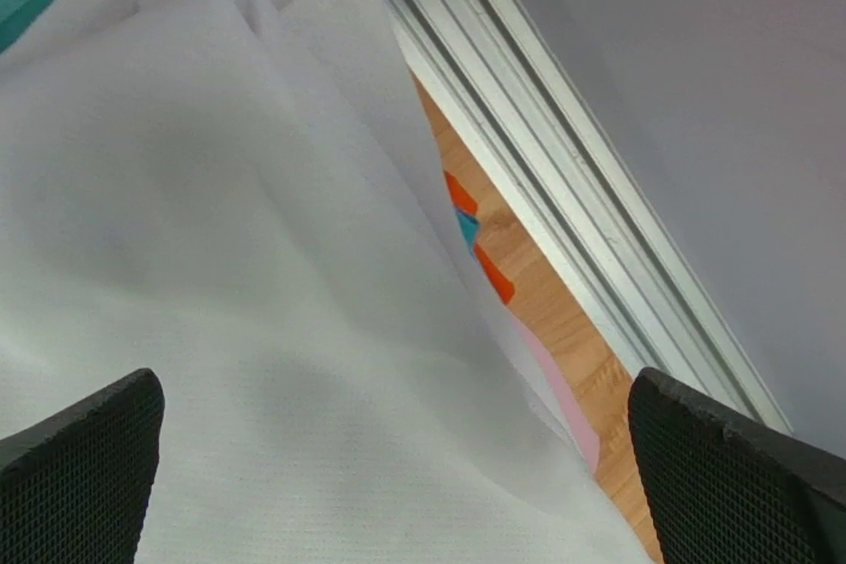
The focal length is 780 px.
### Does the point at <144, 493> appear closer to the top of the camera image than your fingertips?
No.

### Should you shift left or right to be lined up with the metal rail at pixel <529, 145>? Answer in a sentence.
With the gripper as reference, the metal rail at pixel <529, 145> sits to the right.

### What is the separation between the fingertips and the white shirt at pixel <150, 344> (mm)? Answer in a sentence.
The gap between the jaw tips and the white shirt at pixel <150, 344> is about 67 mm.

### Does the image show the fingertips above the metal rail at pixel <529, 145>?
No.

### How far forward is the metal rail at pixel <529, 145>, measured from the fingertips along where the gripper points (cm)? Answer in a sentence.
Projected onto the approach axis, the distance from the fingertips to the metal rail at pixel <529, 145> comes to 18.1 cm.

